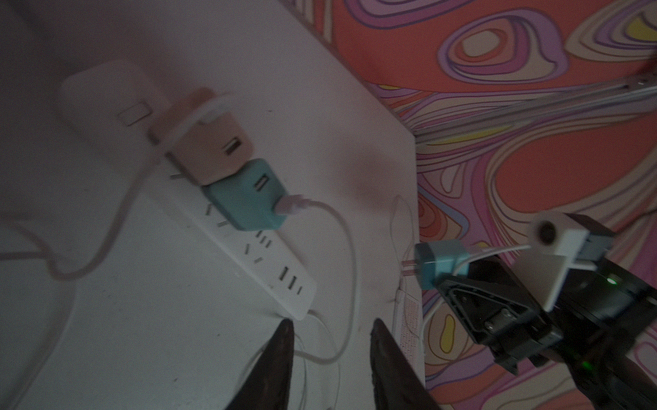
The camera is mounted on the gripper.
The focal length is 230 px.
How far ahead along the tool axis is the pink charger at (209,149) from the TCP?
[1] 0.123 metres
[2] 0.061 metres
2

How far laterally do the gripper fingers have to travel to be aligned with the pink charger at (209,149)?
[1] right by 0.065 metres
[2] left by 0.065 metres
2

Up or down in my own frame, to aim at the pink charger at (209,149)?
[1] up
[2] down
1

